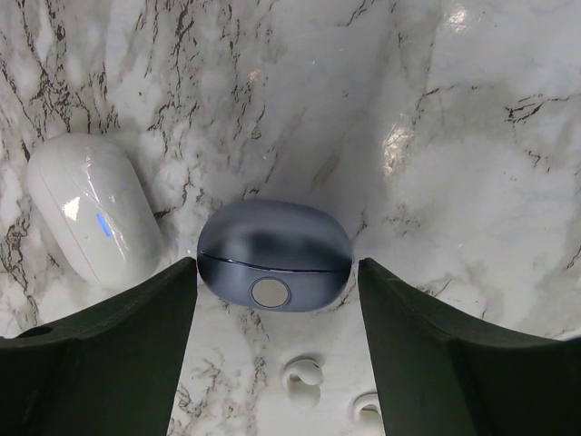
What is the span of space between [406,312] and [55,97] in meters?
0.15

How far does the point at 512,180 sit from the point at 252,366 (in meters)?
0.16

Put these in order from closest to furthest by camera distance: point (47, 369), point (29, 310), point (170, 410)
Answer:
point (47, 369) < point (170, 410) < point (29, 310)

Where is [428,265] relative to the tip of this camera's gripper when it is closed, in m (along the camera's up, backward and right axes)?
(-0.001, -0.015, 0.069)

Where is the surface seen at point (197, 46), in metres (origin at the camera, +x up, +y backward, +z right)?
(0.064, -0.128, -0.035)

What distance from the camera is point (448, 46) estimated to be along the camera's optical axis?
4.89 inches

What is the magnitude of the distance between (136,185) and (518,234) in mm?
164

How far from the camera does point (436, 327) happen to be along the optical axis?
0.08m

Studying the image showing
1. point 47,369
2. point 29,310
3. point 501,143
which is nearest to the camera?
point 47,369

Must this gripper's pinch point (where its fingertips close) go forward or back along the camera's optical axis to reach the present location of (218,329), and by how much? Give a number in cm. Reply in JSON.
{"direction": "forward", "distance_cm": 3.8}

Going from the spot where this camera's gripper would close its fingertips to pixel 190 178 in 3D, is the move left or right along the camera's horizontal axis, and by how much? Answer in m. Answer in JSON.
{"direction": "left", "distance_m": 0.037}

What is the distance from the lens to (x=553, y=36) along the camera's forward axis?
0.12 m

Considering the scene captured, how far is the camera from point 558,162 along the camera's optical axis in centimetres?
14.0

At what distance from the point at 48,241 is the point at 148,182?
0.206 feet

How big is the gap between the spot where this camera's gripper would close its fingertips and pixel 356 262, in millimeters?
40

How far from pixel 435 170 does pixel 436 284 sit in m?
0.06

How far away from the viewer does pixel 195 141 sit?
0.471 ft

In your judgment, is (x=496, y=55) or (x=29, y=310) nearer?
(x=496, y=55)

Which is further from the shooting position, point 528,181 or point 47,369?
point 528,181

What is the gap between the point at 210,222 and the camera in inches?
5.56

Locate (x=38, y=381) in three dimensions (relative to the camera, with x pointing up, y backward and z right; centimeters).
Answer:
(-2.5, -5.6, -4.1)

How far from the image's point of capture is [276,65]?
0.425 feet

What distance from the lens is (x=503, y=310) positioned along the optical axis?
174 millimetres

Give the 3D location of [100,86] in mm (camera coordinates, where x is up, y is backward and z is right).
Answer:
(52, -136, -74)

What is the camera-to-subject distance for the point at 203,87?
13.4 centimetres

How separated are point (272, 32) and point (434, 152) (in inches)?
3.00

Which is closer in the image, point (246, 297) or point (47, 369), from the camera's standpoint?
point (47, 369)
